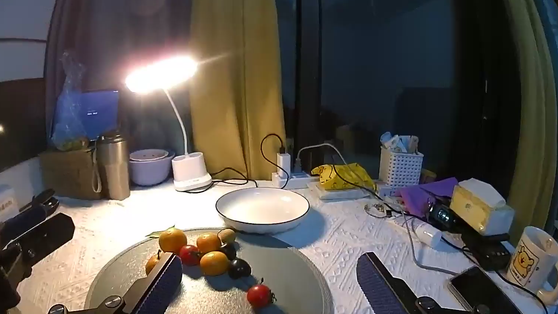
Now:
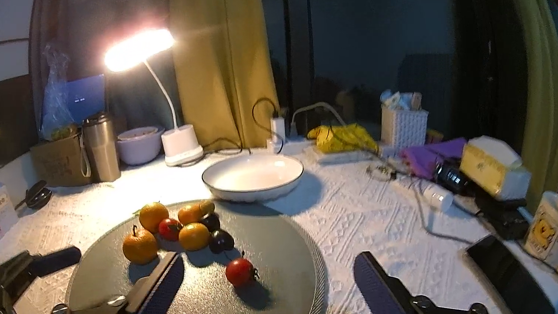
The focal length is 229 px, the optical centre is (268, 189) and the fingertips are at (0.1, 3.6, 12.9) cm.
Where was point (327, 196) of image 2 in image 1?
[329, 231]
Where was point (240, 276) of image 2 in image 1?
[260, 299]
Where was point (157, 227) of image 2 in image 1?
[178, 252]
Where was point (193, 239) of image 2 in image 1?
[214, 266]
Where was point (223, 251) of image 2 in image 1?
[240, 277]
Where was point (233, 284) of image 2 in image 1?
[253, 306]
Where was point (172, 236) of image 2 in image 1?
[192, 262]
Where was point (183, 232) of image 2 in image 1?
[204, 259]
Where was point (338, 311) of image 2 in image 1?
out of view
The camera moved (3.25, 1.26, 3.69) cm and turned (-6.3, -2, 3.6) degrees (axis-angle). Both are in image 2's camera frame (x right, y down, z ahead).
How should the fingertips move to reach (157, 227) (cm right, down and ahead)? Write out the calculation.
In image 1: (178, 252)
Lens distortion: too large to triangulate
Depth ≈ 27.6 cm
Right of the camera ≈ -14.7 cm
Down from the camera ≈ 5.0 cm
From the fingertips = (right, down, depth) − fingertips = (-14.7, 5.0, 27.6) − (0.1, 3.6, 12.9) = (-14.8, 1.4, 14.7) cm
Between the fingers? no
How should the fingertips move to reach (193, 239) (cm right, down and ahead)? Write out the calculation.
In image 1: (214, 266)
Lens distortion: small
Corrected for the turn = (214, 266) rotated by (6.3, 2, -3.6) degrees = (228, 241)
Parallax in x = 228 − 193 = 35 px
Pixels from centre = 228 − 268 = -40 px
Depth = (focal length × move right − pixels from centre × move ahead) ÷ parallax = (229 × 3.25 − (-40) × 3.69) ÷ 35 = (744.25 − (-147.6)) ÷ 35 = 891.85 ÷ 35 = 25.5 cm
Right of the camera ≈ -8.8 cm
Down from the camera ≈ 5.9 cm
From the fingertips = (right, down, depth) − fingertips = (-8.8, 5.9, 25.5) − (0.1, 3.6, 12.9) = (-8.9, 2.3, 12.6) cm
Between the fingers? no
